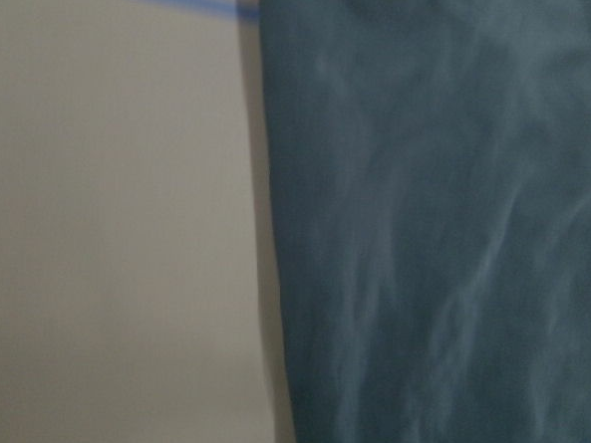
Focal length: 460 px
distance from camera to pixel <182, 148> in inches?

9.4 inches from the camera.

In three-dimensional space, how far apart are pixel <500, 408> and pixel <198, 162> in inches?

That's roughly 8.2 inches.

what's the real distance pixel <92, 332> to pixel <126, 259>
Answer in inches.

That's roughly 1.4 inches.

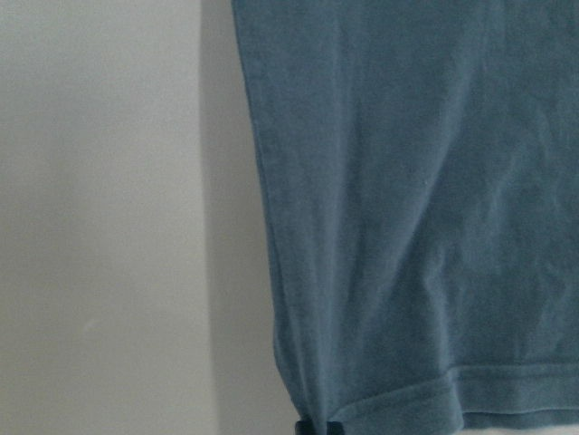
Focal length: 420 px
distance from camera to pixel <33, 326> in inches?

7.6 inches from the camera.

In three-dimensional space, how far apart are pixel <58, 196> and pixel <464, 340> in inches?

That's roughly 8.2 inches.

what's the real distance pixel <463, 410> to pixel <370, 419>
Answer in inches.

That's roughly 1.9 inches.

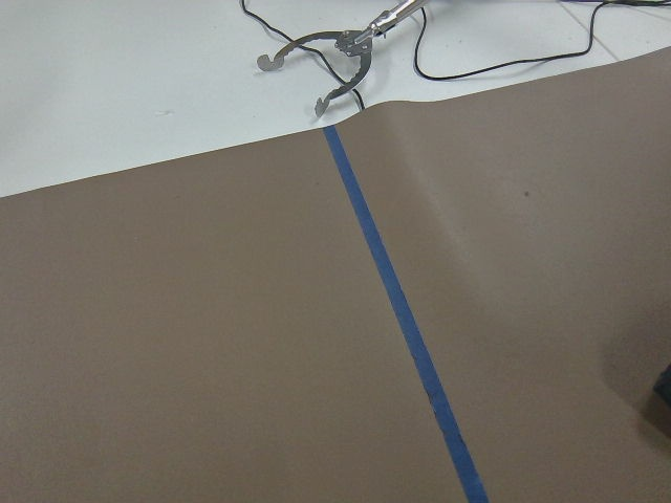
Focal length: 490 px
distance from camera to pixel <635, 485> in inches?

9.8 inches from the camera.

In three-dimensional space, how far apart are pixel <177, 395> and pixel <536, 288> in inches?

That's roughly 9.1 inches.

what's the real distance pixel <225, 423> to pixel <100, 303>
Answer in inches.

That's roughly 4.9 inches.

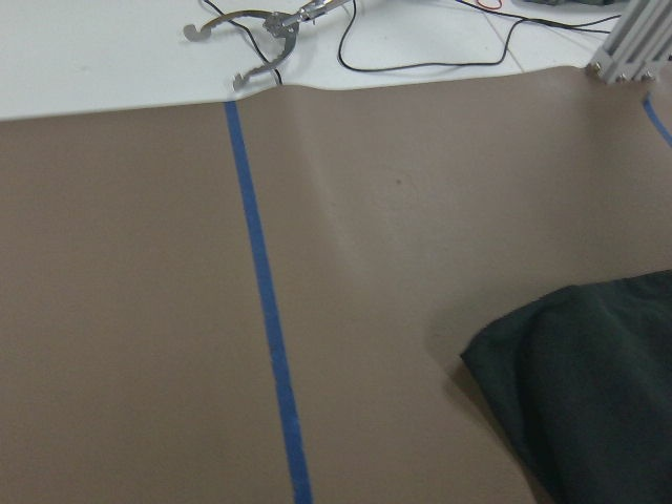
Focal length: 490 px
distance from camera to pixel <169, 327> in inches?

12.3 inches from the camera.

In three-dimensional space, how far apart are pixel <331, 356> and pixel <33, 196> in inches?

That's roughly 9.7 inches.

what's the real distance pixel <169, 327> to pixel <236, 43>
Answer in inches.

That's roughly 17.7 inches.

